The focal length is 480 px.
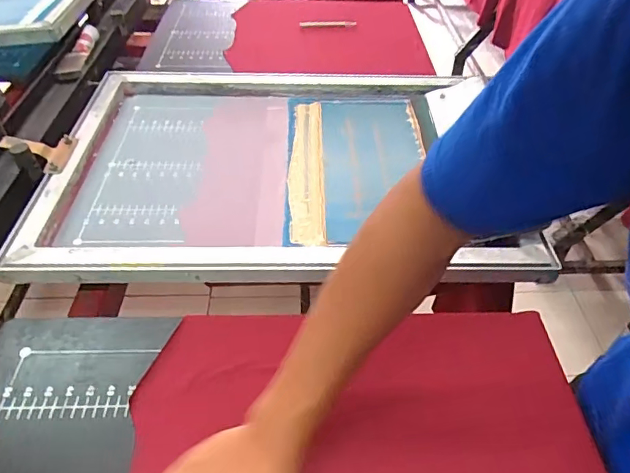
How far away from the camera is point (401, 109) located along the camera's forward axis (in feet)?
2.867

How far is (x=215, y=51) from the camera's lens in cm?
104.1

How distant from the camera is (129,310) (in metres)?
0.696

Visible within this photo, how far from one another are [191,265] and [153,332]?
86 mm

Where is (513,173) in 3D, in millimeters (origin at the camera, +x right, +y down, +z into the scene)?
(126, -40, 304)

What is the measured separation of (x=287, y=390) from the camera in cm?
40.2

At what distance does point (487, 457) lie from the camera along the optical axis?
1.498ft

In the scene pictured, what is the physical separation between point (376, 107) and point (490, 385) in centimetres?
54.9

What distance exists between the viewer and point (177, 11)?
119.9 cm

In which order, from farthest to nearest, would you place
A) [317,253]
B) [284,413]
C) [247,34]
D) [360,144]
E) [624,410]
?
[247,34]
[360,144]
[317,253]
[624,410]
[284,413]

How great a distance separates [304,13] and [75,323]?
0.971m

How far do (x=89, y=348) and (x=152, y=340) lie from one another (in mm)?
67

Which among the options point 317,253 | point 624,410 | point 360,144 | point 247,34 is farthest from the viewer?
point 247,34

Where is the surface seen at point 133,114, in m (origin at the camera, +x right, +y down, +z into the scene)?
(-0.323, -0.216, 0.853)

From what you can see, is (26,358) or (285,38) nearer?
(26,358)

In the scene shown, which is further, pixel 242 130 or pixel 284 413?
pixel 242 130

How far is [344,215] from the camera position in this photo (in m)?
0.656

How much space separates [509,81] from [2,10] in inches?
46.79

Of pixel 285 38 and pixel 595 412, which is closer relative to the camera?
pixel 595 412

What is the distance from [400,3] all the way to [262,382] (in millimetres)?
1080

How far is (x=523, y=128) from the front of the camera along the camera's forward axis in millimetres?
285

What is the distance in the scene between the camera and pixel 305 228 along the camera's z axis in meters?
0.651

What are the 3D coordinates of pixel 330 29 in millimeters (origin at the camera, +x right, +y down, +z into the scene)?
(37, -505, 1157)
